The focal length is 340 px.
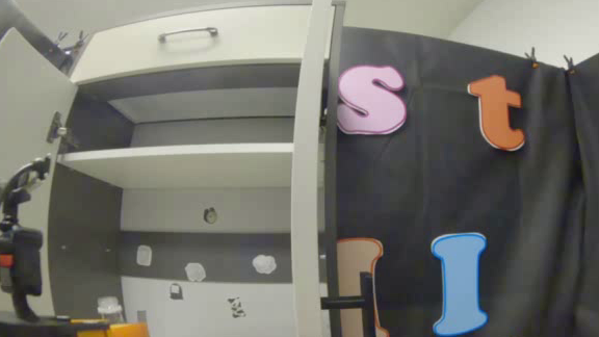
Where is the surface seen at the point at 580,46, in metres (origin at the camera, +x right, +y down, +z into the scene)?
(0.948, -0.569, 0.820)

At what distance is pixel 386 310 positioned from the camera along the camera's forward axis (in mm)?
703

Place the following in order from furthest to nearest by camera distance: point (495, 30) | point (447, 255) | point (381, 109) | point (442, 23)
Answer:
1. point (442, 23)
2. point (495, 30)
3. point (381, 109)
4. point (447, 255)

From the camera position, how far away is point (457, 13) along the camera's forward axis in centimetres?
169.9

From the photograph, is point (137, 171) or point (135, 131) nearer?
point (137, 171)

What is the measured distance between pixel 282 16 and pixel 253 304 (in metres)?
0.669

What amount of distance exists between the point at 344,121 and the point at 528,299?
728 millimetres

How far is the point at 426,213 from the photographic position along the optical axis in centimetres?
75.1

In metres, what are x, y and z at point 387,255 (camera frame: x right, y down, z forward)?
(0.202, 0.232, 0.736)

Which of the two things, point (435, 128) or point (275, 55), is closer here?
point (275, 55)

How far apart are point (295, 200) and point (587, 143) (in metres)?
1.020

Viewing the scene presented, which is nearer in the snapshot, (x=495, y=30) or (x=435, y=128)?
(x=435, y=128)

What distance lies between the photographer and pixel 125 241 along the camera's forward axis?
0.723 meters

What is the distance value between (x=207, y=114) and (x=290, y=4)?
321mm

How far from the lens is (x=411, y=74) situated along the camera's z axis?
87.1cm

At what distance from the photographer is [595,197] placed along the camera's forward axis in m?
0.671

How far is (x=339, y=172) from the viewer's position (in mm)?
803

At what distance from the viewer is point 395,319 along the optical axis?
2.287 ft

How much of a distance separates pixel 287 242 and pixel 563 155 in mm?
834

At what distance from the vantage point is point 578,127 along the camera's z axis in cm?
77.6

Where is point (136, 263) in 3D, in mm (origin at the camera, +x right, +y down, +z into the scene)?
(-410, 231, 714)

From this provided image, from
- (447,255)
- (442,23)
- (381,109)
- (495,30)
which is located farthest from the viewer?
(442,23)

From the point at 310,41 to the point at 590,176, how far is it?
3.164ft
